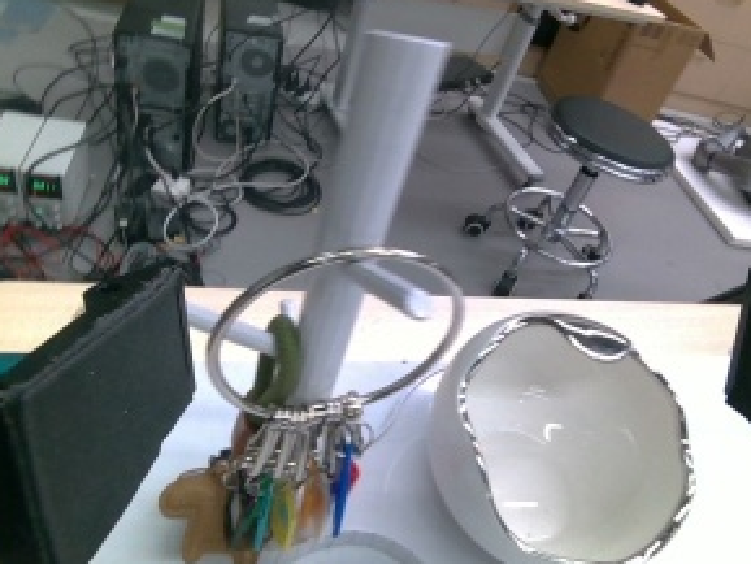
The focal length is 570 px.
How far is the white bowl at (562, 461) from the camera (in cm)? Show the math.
Actual size ≈ 13.4 cm
Edge pixels: (432, 440), (687, 440)
Apparent size = 687 - 432 = 255 px
Distance from the camera = focal length · actual size / apparent size = 570 · 13.4 / 255 = 30.0 cm
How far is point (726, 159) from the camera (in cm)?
226.0
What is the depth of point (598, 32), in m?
2.22
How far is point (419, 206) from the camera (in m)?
1.69
